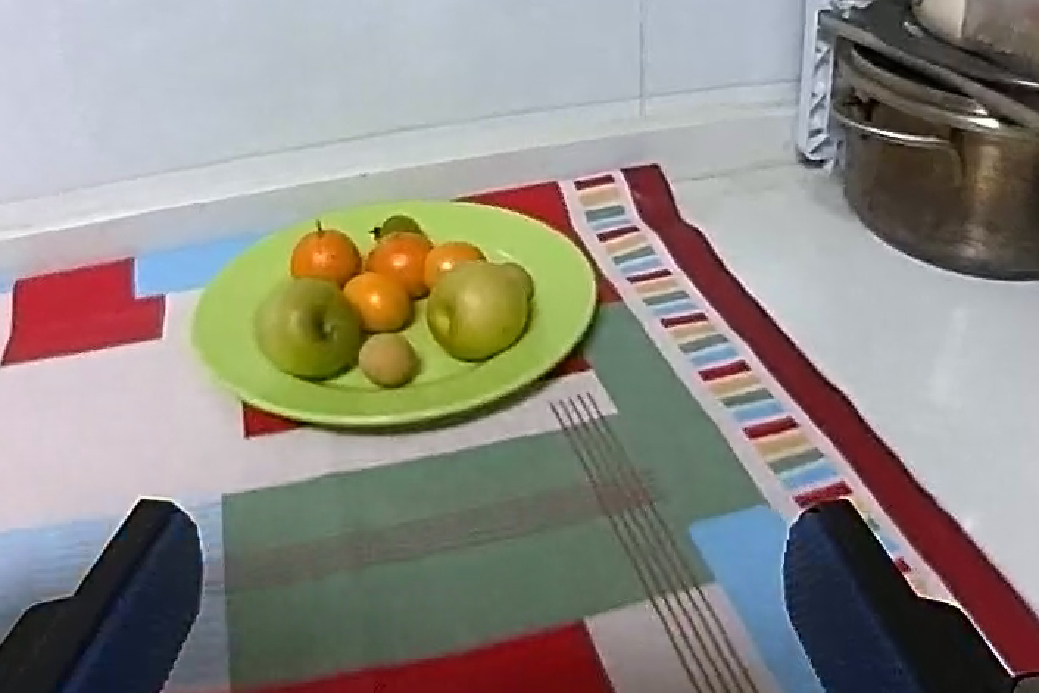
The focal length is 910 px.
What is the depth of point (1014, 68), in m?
0.440
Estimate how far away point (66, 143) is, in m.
0.540
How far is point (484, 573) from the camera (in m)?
0.344
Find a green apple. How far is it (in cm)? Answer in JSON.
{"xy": [308, 327], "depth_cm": 43.5}
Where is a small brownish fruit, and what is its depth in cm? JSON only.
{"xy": [392, 358], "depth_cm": 43.9}
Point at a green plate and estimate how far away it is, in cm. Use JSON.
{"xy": [555, 343], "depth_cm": 44.9}
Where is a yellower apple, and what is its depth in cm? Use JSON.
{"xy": [480, 306], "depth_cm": 44.6}
